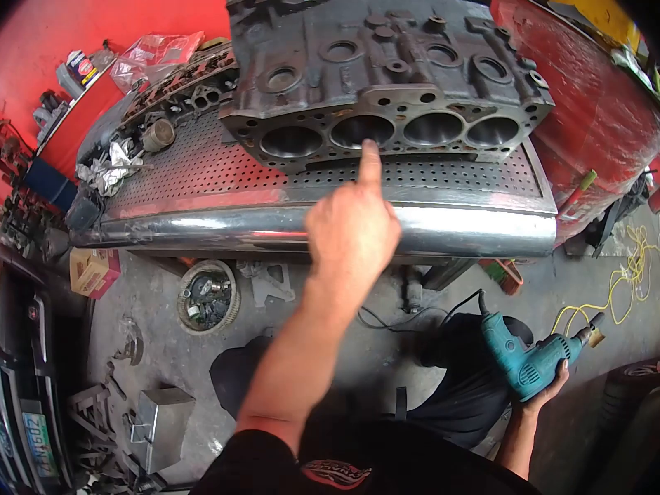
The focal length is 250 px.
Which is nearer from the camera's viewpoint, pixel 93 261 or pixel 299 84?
pixel 299 84

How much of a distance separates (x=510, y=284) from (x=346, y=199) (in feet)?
2.84

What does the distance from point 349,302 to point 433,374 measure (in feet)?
2.33

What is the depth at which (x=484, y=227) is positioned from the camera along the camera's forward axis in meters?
0.29

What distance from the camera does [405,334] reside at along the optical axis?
82.3cm

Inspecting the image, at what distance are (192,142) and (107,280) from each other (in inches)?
50.03

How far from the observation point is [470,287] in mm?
837

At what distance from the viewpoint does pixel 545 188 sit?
0.909ft

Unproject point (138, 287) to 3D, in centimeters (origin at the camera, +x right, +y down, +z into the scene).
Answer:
(-103.9, 20.9, 108.0)

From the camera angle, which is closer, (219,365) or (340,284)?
(340,284)

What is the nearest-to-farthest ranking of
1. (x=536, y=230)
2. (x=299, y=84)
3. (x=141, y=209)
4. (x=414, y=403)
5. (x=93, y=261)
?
(x=299, y=84) < (x=536, y=230) < (x=141, y=209) < (x=414, y=403) < (x=93, y=261)

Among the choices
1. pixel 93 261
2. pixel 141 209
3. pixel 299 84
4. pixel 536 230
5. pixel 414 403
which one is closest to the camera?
pixel 299 84

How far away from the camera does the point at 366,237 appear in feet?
0.73

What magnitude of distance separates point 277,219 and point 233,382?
0.948 feet

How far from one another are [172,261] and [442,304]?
105.4cm

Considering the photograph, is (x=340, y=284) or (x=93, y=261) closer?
(x=340, y=284)

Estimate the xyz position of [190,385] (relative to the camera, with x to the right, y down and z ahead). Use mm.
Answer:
(-586, 580, 837)

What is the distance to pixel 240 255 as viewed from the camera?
2.469 ft

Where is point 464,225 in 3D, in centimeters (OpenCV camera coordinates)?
(17.6, -2.9, 29.8)

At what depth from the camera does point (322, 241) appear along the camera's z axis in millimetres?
237

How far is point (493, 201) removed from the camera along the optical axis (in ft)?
0.94

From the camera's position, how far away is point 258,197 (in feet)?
1.14

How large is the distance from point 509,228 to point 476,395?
32.6 cm
